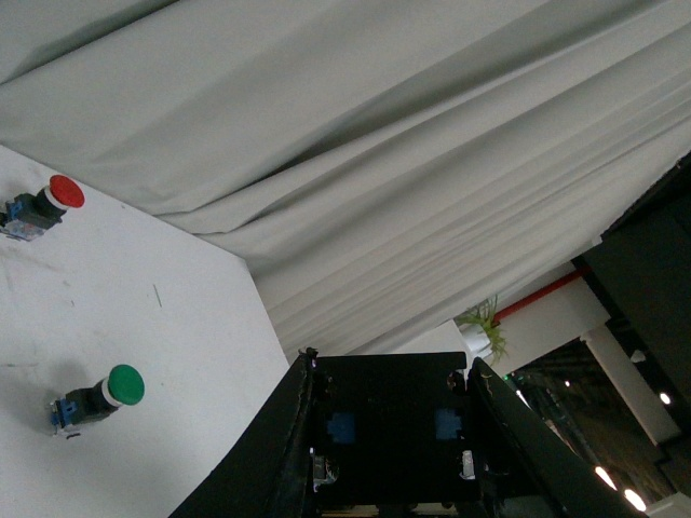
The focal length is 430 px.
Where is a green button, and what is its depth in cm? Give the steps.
Position in the image: (125, 383)
Edges: (126, 365), (126, 404)
Size in the image = 404 − 365 = 39 px
Real size ≈ 3.4 cm
Depth = focal length × real size / size in the image = 430 × 3.4 / 39 = 37.5 cm
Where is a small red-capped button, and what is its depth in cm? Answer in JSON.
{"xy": [66, 191], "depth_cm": 43.3}
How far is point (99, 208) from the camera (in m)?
0.596
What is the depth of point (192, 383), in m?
0.598
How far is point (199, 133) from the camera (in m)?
0.570
